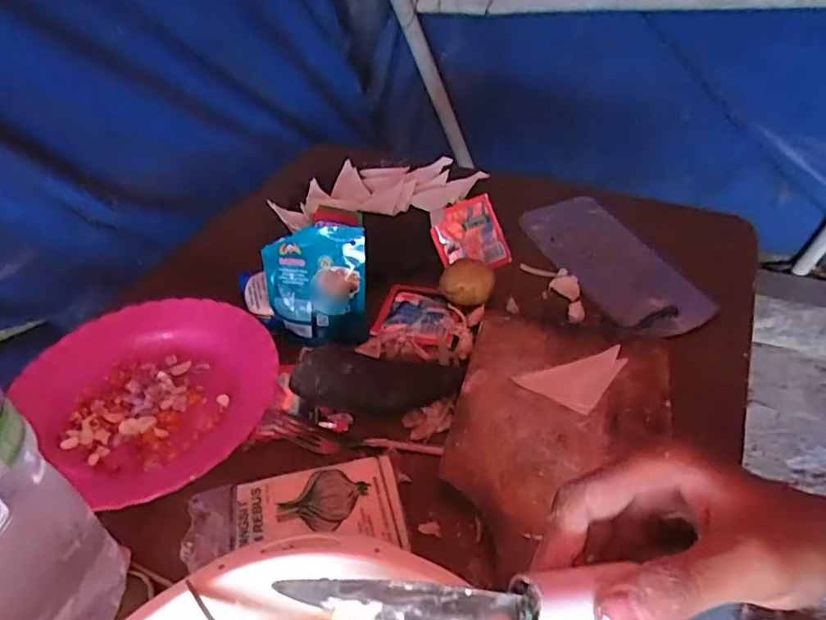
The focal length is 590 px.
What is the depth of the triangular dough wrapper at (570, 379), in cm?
49.5
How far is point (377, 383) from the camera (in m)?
0.466
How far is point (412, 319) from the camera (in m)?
0.577
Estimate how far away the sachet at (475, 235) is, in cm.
62.2
